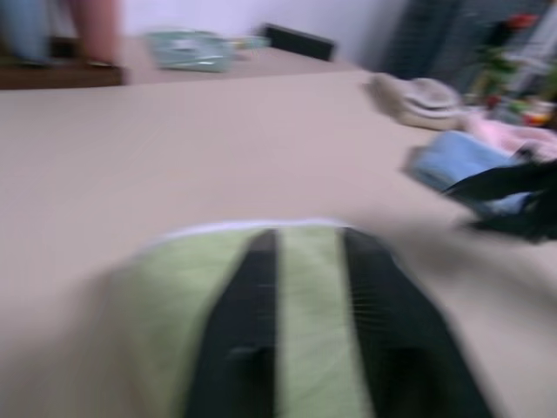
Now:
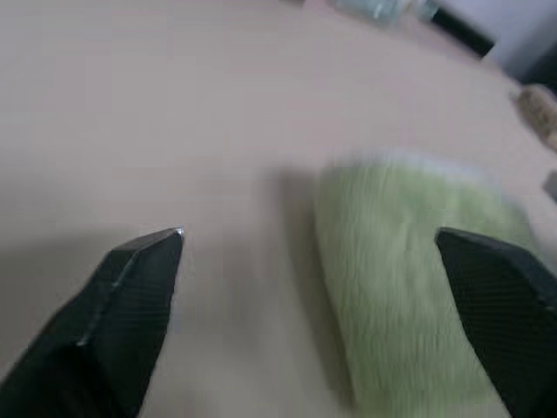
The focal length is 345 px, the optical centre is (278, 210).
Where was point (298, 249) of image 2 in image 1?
[107, 381]
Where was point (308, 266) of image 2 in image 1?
[120, 395]
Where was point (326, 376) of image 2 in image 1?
out of view
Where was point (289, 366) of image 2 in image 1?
out of view
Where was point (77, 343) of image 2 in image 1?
out of view
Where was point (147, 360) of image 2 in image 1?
on the gripper
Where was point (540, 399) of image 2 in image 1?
on the gripper
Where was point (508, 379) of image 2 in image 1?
on the gripper
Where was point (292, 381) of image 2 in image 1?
out of view
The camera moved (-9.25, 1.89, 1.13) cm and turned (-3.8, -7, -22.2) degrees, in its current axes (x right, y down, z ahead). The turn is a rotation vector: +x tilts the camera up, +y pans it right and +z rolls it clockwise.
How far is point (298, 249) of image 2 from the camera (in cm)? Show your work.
Match in image 1: (107, 381)
Lens distortion: small
Without the rotation = (107, 381) rotated by (3.8, 7, 22.2) degrees = (117, 282)
Shift in x = 117 − 298 = -181 px
Pixels from centre = 117 − 278 = -161 px
Depth = (focal length × move right − pixels from centre × move ahead) / shift = (345 × (-9.25) − (-161) × 1.13) / (-181) = (-3191.25 − (-181.93)) / (-181) = -3009.32 / (-181) = 16.6 cm
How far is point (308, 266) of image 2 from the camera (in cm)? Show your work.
Match in image 1: (120, 395)
Lens distortion: small
Without the rotation = (120, 395) rotated by (3.8, 7, 22.2) degrees = (123, 299)
Shift in x = 123 − 308 = -185 px
Pixels from centre = 123 − 278 = -155 px
Depth = (focal length × move right − pixels from centre × move ahead) / shift = (345 × (-9.25) − (-155) × 1.13) / (-185) = (-3191.25 − (-175.15)) / (-185) = -3016.1 / (-185) = 16.3 cm
